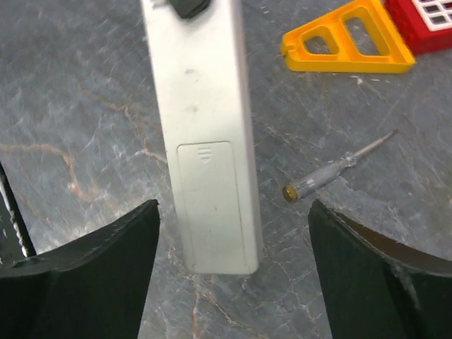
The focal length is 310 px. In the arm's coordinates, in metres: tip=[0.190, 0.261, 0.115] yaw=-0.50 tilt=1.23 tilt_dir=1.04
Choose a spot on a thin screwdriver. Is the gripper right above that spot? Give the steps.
Thin screwdriver: pixel (304, 186)
Spot straight below the gripper: (233, 204)
Offset right in the picture ≈ 0.067 m
Offset up in the picture ≈ 0.040 m
Picture right, in the arm's axes = (cos(yaw), sin(yaw)) = (cos(-0.50), sin(-0.50)) = (0.878, -0.479)
Picture up, in the arm's axes = (-sin(yaw), cos(yaw)) = (0.479, 0.878)
Move = offset right · picture right + offset up · picture up = 0.067 · (0.878, -0.479) + 0.040 · (0.479, 0.878) = (0.078, 0.003) m
New position = tip + move = (0.190, 0.261) + (0.078, 0.003) = (0.268, 0.264) m
Distance to move = √(0.078² + 0.003²) = 0.078 m
Lined up (within 0.02 m)? 0.078 ≥ 0.02, so no
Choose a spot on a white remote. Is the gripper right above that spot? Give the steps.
White remote: pixel (198, 44)
Spot straight below the gripper: (233, 204)
Offset right in the picture ≈ -0.017 m
Offset up in the picture ≈ 0.049 m
Picture right, in the arm's axes = (cos(yaw), sin(yaw)) = (cos(-0.50), sin(-0.50)) = (0.878, -0.479)
Picture up, in the arm's axes = (-sin(yaw), cos(yaw)) = (0.479, 0.878)
Move = offset right · picture right + offset up · picture up = -0.017 · (0.878, -0.479) + 0.049 · (0.479, 0.878) = (0.009, 0.051) m
New position = tip + move = (0.190, 0.261) + (0.009, 0.051) = (0.199, 0.312) m
Distance to move = √(0.009² + 0.051²) = 0.052 m
Lined up (within 0.02 m)? 0.052 ≥ 0.02, so no
